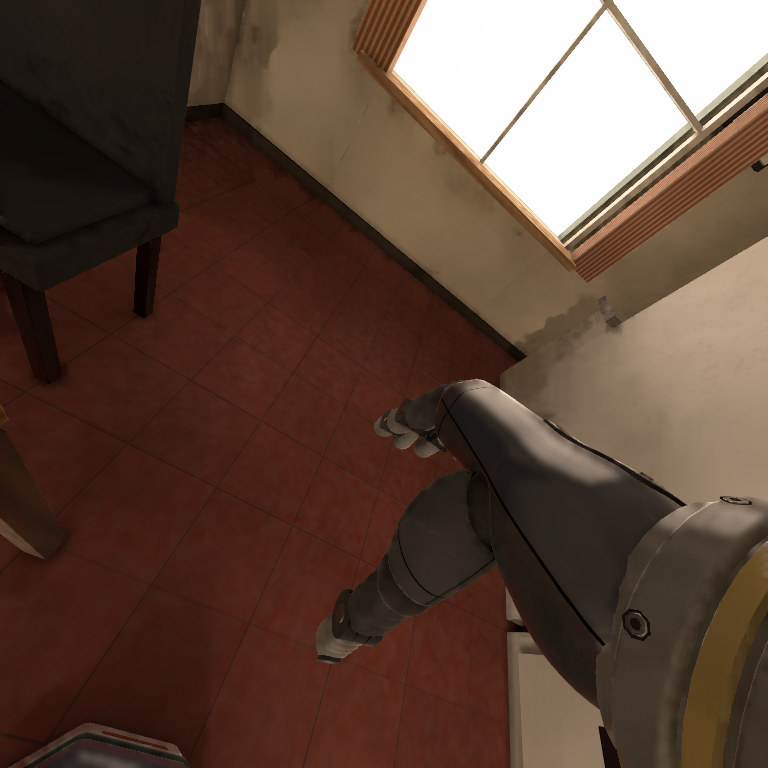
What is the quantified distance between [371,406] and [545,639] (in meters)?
1.62

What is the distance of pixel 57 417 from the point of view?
0.95 meters

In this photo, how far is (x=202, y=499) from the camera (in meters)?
1.05

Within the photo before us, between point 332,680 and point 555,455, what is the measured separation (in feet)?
4.30

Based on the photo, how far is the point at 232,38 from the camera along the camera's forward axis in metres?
1.94

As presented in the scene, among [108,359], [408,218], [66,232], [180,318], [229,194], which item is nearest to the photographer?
[66,232]

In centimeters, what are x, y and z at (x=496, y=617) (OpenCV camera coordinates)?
(51.5, 107.0, 146.4)

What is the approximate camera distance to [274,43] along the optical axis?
76.89 inches

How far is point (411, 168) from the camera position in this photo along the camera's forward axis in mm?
2223

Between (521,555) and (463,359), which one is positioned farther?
(463,359)

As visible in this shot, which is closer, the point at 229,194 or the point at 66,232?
the point at 66,232

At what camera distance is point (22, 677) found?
695 mm

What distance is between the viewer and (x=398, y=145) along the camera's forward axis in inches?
84.70

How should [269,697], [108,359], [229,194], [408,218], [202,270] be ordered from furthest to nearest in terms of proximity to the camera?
1. [408,218]
2. [229,194]
3. [202,270]
4. [108,359]
5. [269,697]

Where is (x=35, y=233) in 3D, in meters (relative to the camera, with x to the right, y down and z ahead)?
(-0.704, -0.304, 0.646)

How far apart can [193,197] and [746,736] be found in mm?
2250

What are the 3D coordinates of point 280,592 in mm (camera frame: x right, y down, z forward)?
(-337, 679, 1041)

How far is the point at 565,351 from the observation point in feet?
7.21

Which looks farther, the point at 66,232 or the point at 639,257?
the point at 639,257

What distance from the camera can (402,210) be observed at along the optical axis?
2419 mm

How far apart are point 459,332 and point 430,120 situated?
1426 mm

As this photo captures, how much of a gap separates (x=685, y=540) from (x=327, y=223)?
265.4 centimetres

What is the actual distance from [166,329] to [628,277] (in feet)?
9.65
